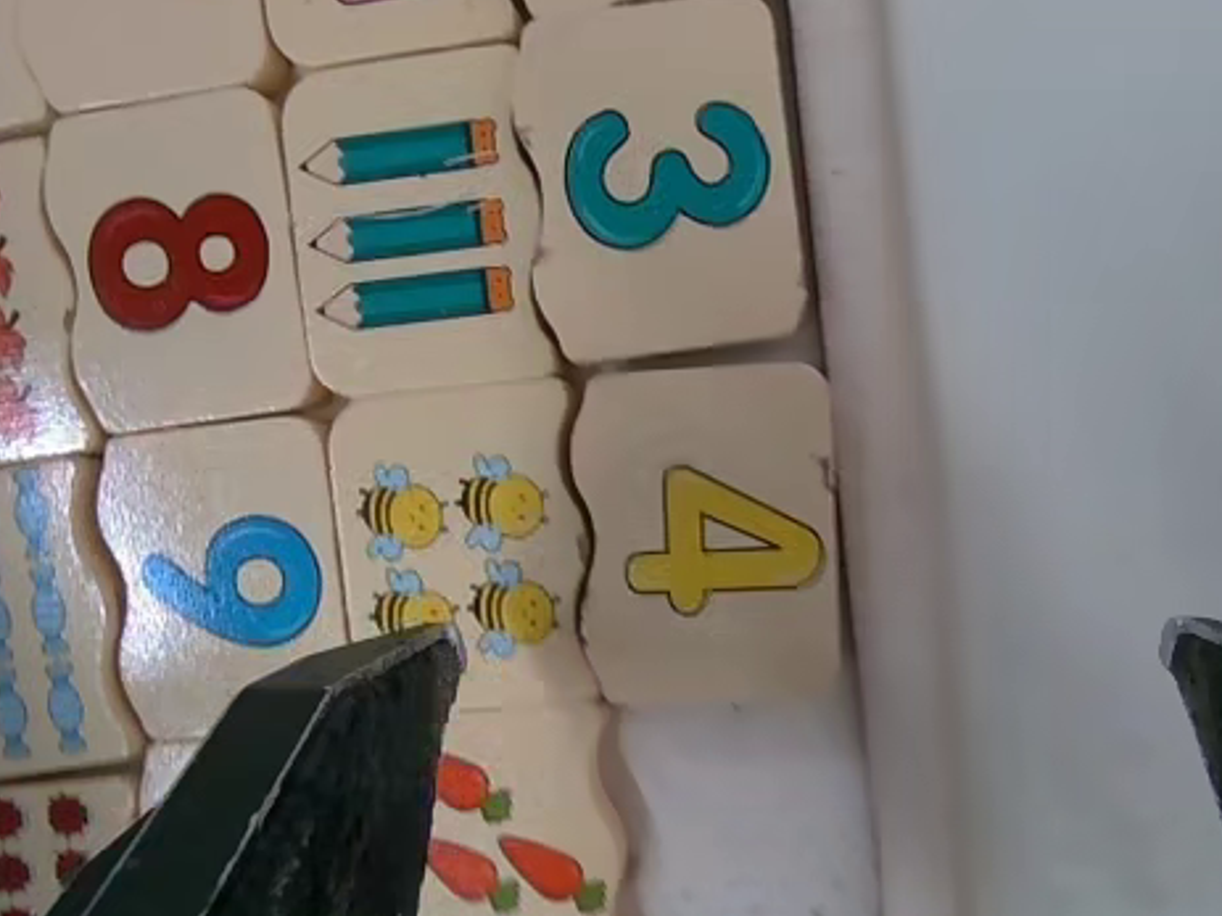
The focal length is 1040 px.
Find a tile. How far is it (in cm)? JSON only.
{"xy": [650, 122], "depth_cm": 10.8}
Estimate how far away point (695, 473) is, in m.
0.112
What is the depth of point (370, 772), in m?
0.080
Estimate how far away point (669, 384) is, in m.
0.111
